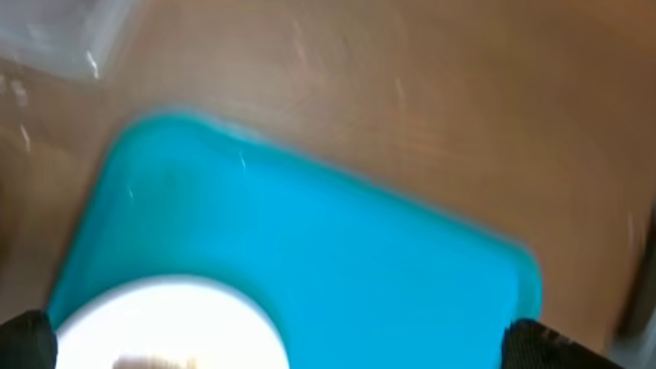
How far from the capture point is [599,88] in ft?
1.627

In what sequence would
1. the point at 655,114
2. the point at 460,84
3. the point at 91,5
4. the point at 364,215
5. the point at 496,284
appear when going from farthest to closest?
the point at 655,114 → the point at 496,284 → the point at 460,84 → the point at 364,215 → the point at 91,5

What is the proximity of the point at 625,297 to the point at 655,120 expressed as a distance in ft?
0.639

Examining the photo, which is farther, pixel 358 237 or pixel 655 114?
pixel 655 114

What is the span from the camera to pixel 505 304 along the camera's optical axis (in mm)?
469

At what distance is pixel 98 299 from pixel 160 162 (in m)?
0.104

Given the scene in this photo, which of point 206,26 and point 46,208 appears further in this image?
point 206,26

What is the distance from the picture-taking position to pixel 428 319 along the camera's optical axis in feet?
1.421

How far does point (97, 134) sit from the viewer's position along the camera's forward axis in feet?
0.990

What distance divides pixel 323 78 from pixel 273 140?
0.211 ft

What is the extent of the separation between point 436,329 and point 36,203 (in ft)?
1.128

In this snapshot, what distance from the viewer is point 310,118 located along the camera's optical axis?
368 mm

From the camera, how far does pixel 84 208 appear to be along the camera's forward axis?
303 mm

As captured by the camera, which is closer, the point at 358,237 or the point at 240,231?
the point at 240,231

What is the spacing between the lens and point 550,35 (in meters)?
0.461

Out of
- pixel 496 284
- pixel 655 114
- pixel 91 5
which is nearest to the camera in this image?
pixel 91 5

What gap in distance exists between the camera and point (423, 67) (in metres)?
0.406

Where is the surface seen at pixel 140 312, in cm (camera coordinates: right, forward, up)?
(-13.3, 32.2, -9.0)

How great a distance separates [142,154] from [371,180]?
0.184 metres

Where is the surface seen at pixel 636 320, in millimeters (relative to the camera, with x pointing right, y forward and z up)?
(325, 531, -144)

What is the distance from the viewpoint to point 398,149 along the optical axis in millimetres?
404

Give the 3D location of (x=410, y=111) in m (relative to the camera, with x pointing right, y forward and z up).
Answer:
(0.069, 0.405, 0.062)
